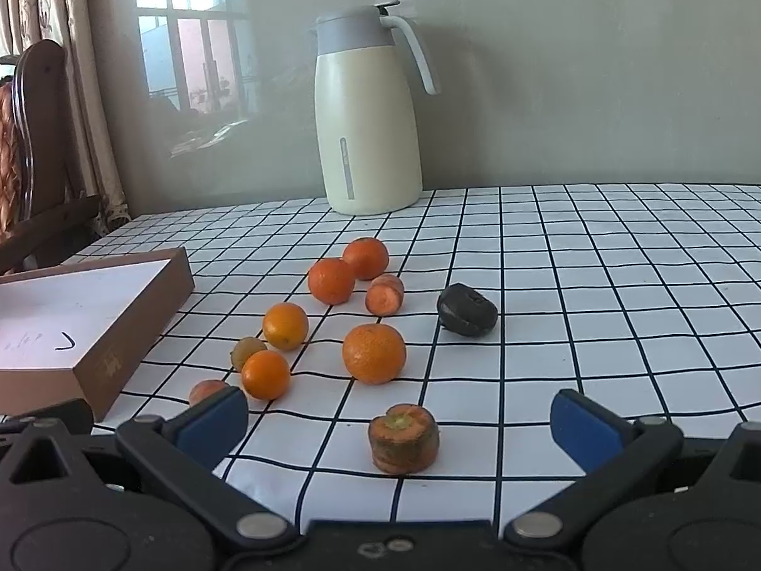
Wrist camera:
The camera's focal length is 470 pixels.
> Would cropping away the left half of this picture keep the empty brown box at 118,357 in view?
No
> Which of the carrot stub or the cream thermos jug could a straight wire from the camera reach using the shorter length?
The carrot stub
